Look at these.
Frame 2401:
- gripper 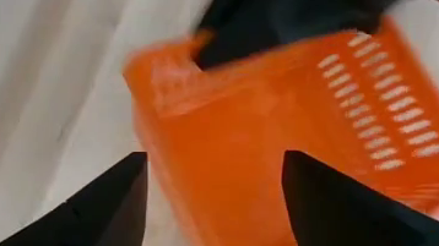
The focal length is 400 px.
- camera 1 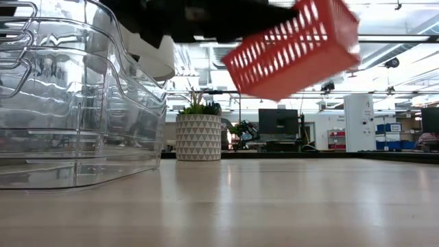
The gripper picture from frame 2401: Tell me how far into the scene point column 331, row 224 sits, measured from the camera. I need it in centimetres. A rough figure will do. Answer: 8 cm
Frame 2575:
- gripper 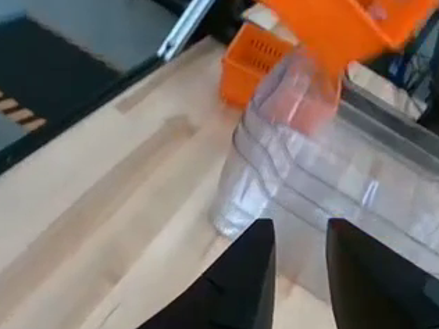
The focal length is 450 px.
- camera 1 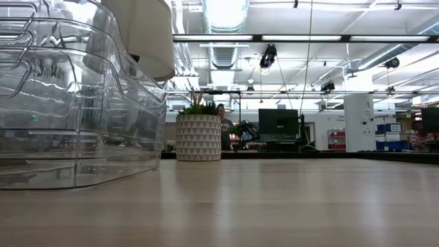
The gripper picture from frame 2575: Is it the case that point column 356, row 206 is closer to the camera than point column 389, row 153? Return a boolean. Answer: True
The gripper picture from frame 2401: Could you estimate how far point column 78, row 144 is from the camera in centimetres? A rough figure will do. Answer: 31 cm
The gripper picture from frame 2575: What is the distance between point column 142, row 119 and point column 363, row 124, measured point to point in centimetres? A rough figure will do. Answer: 32 cm
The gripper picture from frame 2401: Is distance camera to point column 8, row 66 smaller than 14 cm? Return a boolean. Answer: False
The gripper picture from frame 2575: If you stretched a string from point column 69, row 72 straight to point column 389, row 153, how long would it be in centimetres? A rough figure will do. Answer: 154 cm
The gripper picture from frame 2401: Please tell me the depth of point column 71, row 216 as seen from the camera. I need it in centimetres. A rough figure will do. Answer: 7 cm
